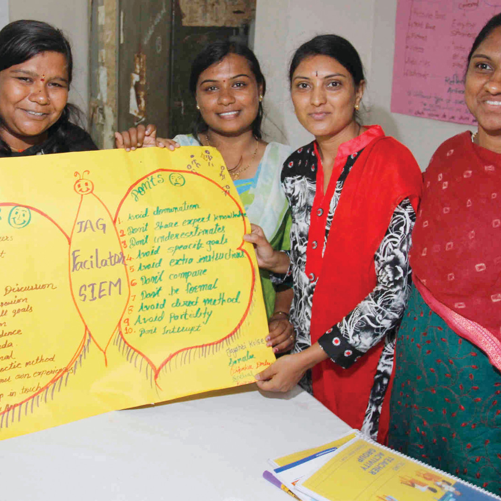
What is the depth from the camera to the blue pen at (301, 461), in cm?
119.1
